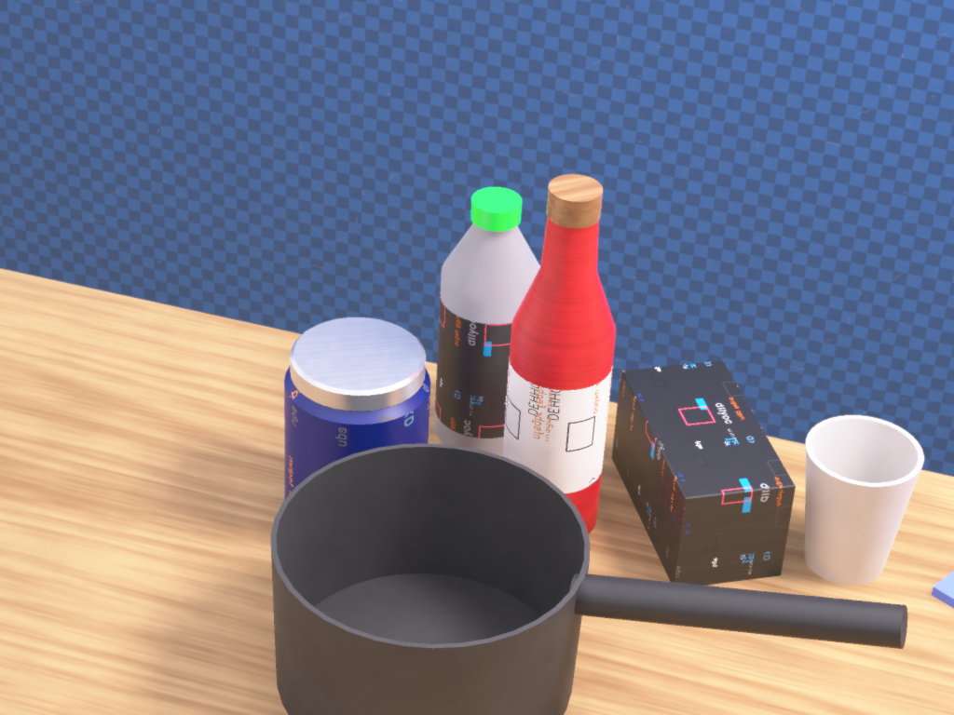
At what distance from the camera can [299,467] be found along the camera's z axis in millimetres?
1279

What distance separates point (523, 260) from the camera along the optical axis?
4.322ft

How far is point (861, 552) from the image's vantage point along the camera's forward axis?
4.182 feet

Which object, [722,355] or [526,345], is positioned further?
[722,355]

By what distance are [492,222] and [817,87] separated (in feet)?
1.46

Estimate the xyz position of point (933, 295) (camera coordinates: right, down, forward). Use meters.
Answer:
(0.358, -0.049, 1.714)

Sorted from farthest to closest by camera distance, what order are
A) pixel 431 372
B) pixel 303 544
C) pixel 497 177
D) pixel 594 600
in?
pixel 497 177 > pixel 431 372 > pixel 303 544 > pixel 594 600

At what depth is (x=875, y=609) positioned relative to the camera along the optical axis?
3.571 ft

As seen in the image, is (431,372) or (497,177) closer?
(431,372)

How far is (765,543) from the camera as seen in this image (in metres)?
1.28

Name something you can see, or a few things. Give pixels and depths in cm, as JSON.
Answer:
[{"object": "bottle", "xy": [481, 321], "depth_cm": 132.1}, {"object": "box", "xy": [701, 474], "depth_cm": 126.2}]

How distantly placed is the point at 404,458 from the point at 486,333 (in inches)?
5.02

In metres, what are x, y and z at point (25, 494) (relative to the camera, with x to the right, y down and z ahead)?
(-0.274, 0.083, 1.326)

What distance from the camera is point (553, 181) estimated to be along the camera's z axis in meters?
1.21

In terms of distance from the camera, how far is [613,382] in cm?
185.1

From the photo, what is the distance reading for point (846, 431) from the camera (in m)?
1.29

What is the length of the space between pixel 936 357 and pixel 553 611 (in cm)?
71.8

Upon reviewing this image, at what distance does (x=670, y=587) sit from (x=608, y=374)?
0.17 meters
